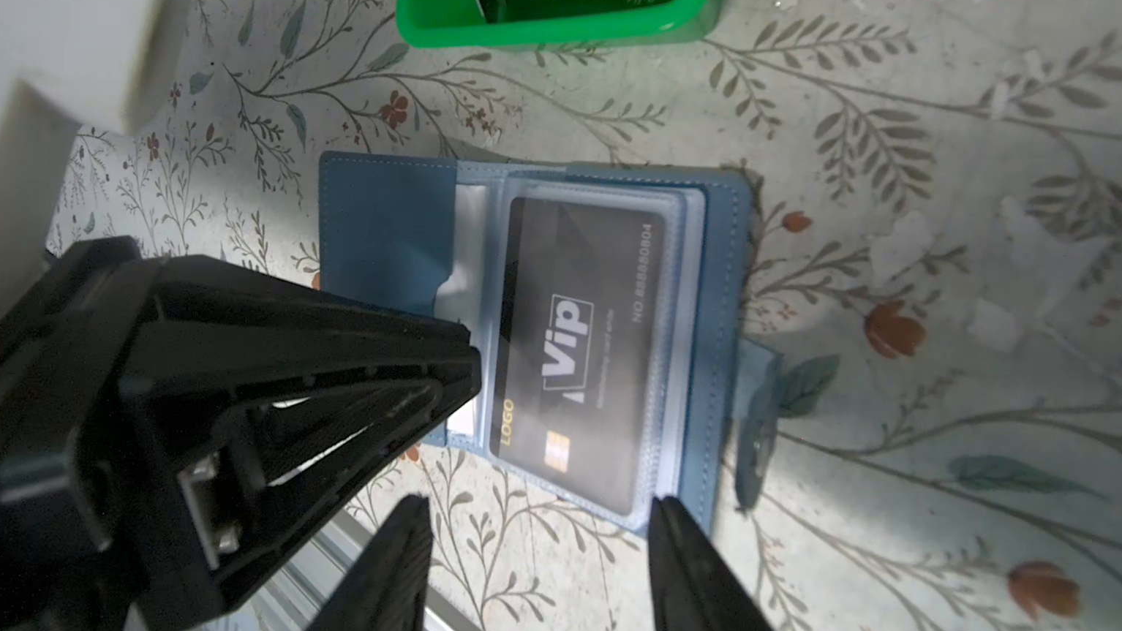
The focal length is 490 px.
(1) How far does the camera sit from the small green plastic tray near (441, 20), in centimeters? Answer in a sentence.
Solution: From the lens, the small green plastic tray near (441, 20) is about 15.3 centimeters away.
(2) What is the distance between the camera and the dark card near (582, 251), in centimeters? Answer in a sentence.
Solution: The dark card near (582, 251) is at a depth of 15.3 centimeters.
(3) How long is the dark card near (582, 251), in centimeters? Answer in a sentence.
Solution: The span of the dark card near (582, 251) along its longest direction is 8.5 centimeters.
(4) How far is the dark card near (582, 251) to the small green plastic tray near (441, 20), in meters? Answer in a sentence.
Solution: The vector from the dark card near (582, 251) to the small green plastic tray near (441, 20) has a length of 0.080 meters.
